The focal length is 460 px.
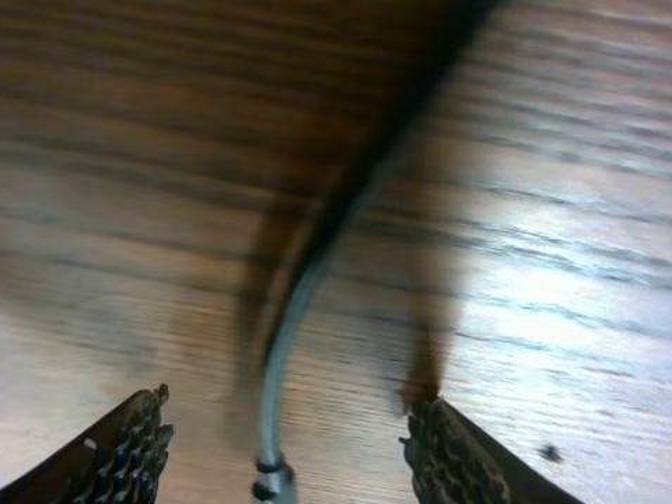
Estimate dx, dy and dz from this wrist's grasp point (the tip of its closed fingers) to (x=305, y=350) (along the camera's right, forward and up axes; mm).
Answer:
(4, -3, 15)

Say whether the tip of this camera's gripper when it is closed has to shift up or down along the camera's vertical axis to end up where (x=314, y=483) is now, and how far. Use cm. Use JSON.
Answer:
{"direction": "down", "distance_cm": 2.9}

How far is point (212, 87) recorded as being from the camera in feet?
0.20

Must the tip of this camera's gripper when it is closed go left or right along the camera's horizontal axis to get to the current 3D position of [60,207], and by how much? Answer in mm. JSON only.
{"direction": "left", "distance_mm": 36}

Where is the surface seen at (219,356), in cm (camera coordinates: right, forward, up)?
(-2.5, 9.3, -2.2)

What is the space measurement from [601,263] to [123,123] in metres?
0.08

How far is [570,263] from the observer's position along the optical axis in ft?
0.25

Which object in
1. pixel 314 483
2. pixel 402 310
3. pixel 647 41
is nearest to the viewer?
pixel 647 41

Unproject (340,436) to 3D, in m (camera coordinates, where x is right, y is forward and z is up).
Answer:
(0.001, 0.109, -0.044)

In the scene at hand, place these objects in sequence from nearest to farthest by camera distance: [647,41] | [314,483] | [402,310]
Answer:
[647,41]
[402,310]
[314,483]

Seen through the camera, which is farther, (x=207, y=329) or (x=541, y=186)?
(x=207, y=329)

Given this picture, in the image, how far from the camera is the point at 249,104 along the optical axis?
0.201 ft

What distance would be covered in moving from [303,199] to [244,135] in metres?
0.01

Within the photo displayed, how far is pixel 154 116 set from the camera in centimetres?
6.2

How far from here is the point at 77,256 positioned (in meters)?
0.08

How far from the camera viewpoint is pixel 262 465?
12.0 cm

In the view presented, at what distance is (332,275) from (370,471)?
6.7 cm

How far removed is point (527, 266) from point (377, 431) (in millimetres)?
54

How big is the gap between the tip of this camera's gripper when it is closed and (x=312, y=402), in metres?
0.009

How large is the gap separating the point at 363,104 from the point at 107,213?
0.149 feet

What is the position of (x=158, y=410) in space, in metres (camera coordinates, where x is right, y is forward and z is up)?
(-0.041, 0.102, -0.037)

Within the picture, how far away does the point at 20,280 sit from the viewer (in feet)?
0.27

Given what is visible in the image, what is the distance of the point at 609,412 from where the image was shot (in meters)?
0.10

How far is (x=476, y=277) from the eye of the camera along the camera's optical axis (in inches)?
3.08

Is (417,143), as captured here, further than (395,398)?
No

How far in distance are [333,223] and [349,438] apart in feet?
0.20

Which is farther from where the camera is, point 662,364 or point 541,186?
point 662,364
